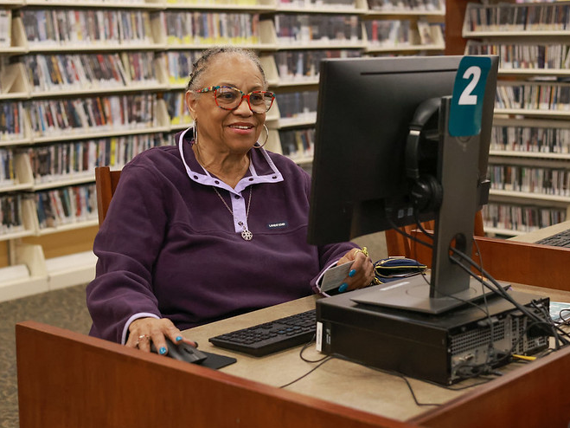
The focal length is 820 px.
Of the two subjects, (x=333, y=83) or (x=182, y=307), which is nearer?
(x=333, y=83)

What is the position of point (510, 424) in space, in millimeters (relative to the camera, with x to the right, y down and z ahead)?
(334, 311, 1209)

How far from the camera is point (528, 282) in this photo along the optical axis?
2168 millimetres

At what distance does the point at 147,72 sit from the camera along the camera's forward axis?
5468 mm

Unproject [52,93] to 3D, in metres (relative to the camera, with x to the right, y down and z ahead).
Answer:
(-1.39, -0.72, 4.94)

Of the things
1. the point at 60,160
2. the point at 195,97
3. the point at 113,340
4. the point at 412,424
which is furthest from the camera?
the point at 60,160

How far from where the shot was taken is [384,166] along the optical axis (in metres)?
1.45

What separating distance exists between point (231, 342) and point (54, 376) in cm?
33

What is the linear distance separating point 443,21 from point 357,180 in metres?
6.89

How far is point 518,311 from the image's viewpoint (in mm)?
1464

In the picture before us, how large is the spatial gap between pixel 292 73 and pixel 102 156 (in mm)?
1769

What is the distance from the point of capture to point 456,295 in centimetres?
146

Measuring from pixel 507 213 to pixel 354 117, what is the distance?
16.5 ft

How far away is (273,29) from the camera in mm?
6140

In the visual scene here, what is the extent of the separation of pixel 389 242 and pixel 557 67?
12.6 ft

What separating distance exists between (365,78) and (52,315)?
3.49 m

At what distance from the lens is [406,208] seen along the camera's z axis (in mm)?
1506

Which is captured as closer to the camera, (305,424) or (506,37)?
(305,424)

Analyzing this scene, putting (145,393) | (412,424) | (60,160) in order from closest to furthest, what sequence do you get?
(412,424), (145,393), (60,160)

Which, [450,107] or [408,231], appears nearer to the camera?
[450,107]

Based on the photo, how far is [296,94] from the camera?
251 inches

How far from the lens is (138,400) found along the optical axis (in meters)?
1.31

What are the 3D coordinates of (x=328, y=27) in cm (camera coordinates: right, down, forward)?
(35, -150, 658)
